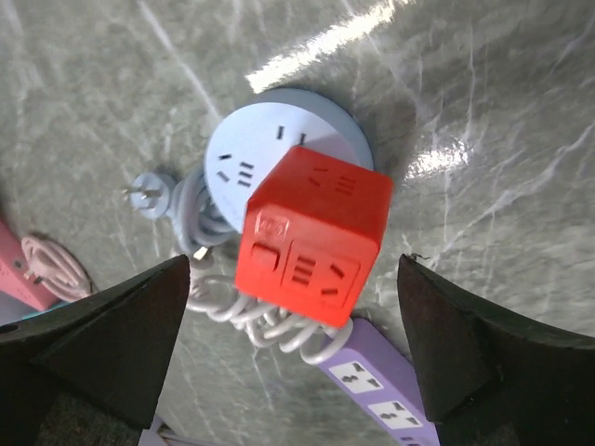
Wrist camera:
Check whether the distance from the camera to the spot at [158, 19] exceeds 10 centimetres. Yes.
